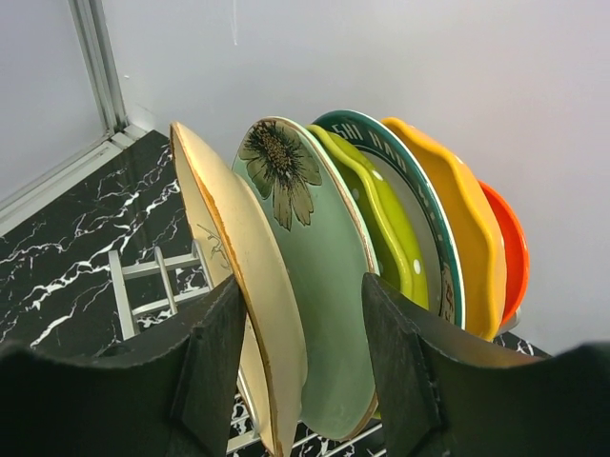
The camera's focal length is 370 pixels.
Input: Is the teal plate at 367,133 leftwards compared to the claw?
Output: No.
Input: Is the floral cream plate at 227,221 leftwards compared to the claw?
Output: Yes.
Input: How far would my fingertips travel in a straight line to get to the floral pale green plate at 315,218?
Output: 0.061 m.
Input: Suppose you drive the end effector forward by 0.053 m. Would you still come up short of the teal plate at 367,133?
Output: Yes.
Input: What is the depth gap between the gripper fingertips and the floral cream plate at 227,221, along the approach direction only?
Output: 0.015 m.
